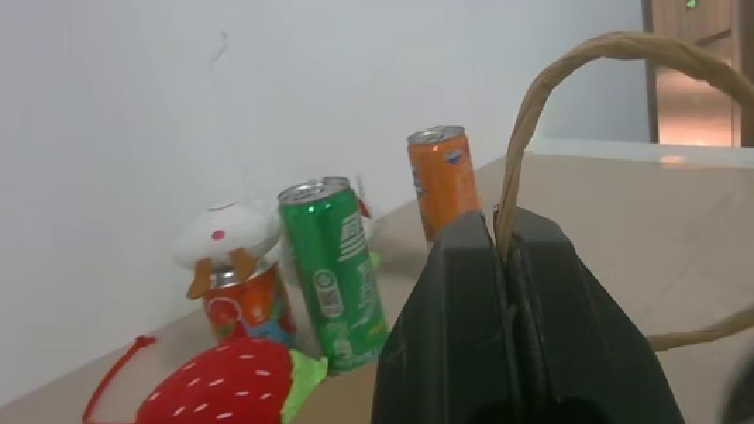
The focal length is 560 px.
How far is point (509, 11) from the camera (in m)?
0.865
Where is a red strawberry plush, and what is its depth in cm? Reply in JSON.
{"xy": [234, 395], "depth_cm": 34.9}
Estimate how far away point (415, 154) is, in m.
0.502
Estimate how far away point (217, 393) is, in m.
0.350
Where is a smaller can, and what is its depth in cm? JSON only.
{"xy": [437, 148], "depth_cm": 49.6}
